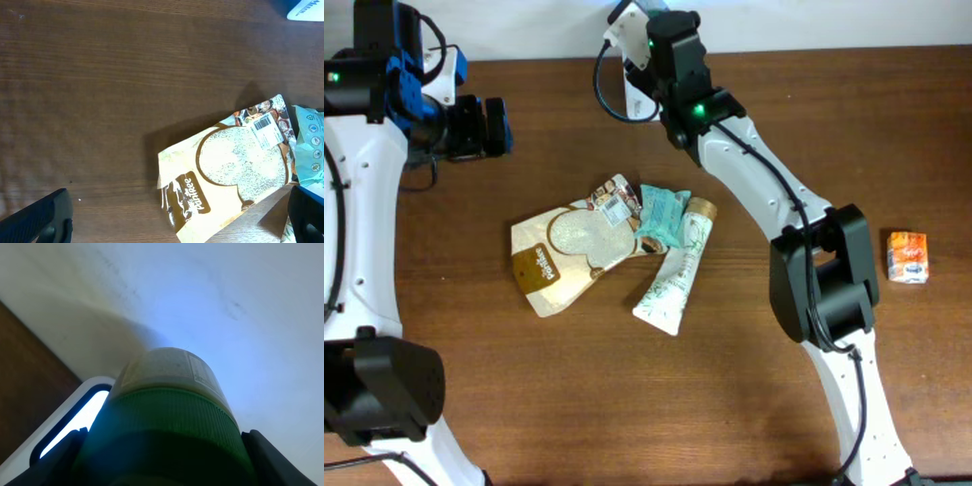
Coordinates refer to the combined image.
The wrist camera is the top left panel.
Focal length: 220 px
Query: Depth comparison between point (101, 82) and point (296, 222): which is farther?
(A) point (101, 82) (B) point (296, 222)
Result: (A)
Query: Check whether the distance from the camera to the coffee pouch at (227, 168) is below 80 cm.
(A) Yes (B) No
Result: (A)
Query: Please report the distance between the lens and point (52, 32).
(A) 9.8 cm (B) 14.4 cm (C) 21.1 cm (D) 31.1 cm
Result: (D)
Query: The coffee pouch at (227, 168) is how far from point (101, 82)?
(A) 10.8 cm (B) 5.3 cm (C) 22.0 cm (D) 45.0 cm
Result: (C)
